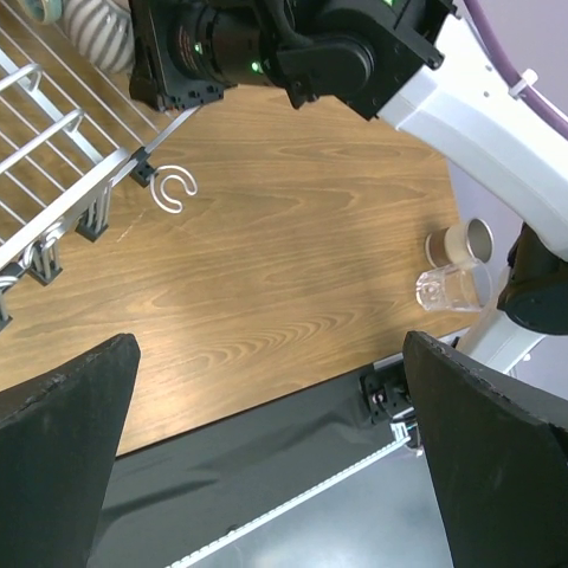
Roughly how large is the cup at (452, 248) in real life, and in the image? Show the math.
Physical size ≈ 10.6 cm
Endpoints: (427, 256), (491, 237)
Size in pixels = √((491 − 427)² + (256 − 237)²) = 67 px
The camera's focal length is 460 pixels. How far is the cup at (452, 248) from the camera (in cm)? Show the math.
Depth = focal length × physical size / size in pixels = 460 × 10.6 / 67 = 72.8 cm
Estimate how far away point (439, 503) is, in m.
0.12
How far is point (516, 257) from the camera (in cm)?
38.9
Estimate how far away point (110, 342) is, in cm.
13.2
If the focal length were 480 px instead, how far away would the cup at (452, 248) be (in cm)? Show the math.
Depth = focal length × physical size / size in pixels = 480 × 10.6 / 67 = 75.9 cm
